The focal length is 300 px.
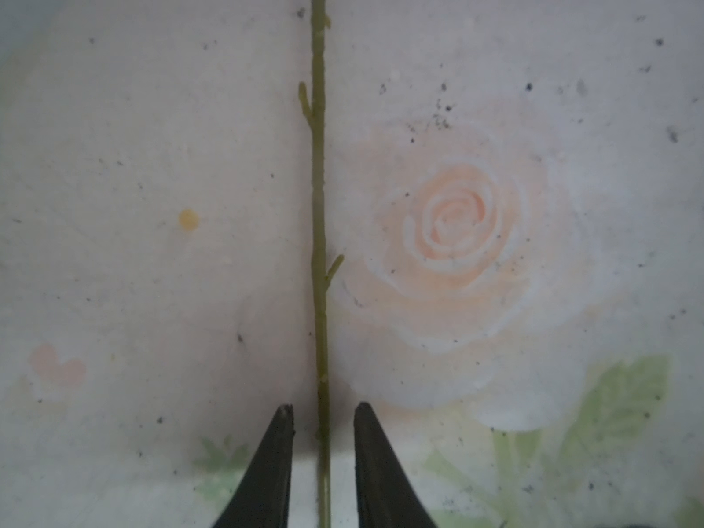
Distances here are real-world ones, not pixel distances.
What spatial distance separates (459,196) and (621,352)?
85 mm

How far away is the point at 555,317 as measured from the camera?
11.5cm

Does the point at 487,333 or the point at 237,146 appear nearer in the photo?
the point at 237,146

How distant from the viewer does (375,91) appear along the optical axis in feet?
0.313

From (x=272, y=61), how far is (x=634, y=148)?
13.0 centimetres

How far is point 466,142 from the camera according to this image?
10.3cm

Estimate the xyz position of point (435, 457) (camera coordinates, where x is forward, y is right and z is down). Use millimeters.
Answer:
(112, 29, 65)

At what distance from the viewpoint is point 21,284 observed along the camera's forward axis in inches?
3.16

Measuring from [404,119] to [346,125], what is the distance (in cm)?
1.9

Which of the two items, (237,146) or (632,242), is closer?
(237,146)

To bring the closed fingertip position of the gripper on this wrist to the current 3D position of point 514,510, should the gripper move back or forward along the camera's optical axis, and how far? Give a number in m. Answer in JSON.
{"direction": "forward", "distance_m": 0.024}

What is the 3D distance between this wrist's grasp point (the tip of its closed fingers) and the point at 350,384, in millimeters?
15

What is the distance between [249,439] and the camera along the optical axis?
0.098 metres

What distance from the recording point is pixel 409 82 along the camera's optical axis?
0.319 feet

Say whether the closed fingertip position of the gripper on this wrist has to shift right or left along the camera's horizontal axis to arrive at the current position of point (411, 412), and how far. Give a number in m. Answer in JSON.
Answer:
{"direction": "right", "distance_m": 0.030}

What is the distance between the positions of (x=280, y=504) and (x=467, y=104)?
121mm

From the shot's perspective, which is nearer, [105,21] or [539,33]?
[105,21]

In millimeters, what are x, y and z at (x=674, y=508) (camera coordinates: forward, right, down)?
(133, 126, 90)

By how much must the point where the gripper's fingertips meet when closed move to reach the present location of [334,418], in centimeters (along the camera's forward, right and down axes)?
(0.8, 0.3, 0.2)

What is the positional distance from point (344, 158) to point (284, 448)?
80mm

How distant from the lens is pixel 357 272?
0.100m

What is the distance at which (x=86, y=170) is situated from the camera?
0.266 feet

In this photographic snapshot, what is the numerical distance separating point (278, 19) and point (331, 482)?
0.144m

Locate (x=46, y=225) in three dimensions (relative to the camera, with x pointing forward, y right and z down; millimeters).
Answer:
(80, -92, -11)

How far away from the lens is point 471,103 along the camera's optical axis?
0.102m
